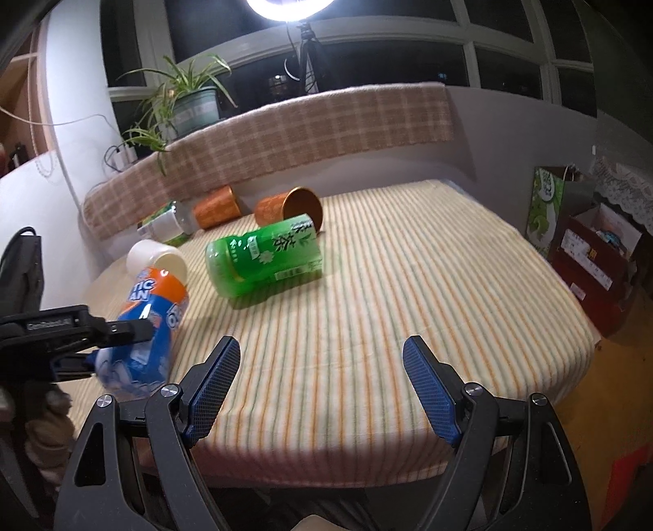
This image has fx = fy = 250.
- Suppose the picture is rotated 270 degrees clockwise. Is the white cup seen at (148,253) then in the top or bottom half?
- Bottom.
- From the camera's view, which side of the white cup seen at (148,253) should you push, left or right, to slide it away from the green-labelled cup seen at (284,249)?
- Right.
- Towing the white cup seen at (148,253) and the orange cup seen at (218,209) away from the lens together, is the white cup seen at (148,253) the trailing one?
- Yes.
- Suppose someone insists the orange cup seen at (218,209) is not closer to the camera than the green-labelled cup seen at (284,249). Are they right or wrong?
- Right.
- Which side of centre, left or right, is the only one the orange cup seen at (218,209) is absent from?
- Right.
